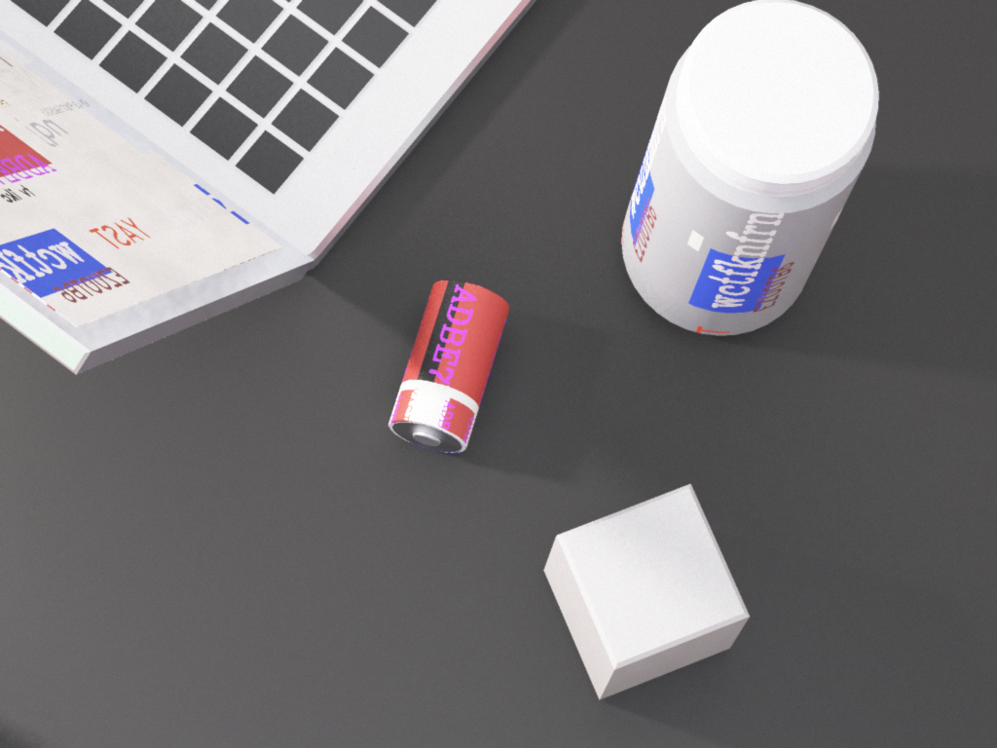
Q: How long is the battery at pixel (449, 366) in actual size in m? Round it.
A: 0.05 meters
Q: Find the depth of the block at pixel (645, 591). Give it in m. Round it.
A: 1.04 meters
